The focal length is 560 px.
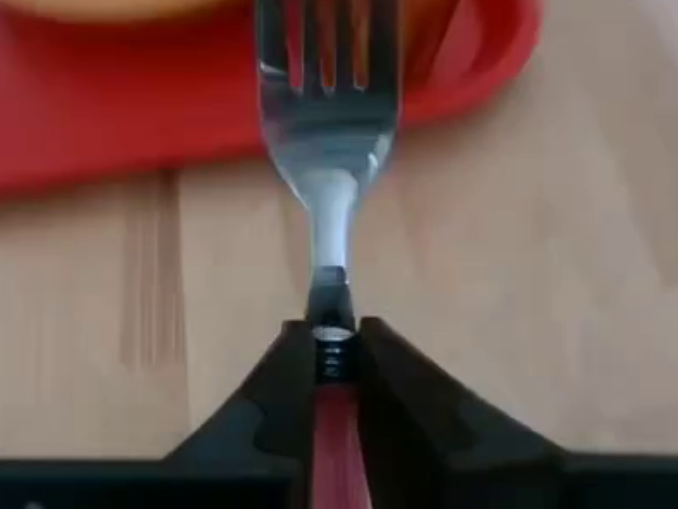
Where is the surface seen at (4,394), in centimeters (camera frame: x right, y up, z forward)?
(-13.3, -5.6, 20.5)

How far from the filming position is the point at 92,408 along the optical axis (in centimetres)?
20.4

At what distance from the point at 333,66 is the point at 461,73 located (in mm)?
156

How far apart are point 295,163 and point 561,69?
0.646 ft

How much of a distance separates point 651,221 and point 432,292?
0.093 metres

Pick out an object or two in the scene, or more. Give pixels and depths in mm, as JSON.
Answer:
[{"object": "fork", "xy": [330, 90], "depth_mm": 122}]

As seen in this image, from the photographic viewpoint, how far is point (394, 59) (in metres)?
0.124

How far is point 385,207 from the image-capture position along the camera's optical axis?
0.784 ft

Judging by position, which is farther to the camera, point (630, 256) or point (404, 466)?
point (630, 256)

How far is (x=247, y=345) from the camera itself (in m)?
0.215

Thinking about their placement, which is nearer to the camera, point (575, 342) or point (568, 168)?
point (575, 342)

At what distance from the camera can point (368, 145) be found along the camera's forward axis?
0.120 m

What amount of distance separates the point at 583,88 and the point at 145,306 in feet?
0.707

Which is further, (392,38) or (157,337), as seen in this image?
(157,337)

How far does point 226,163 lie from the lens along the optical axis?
247 millimetres

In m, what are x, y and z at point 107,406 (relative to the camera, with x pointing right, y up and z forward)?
(-0.089, -0.058, 0.205)

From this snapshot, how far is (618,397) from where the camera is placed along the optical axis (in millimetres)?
210

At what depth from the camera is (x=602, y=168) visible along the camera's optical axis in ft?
0.811
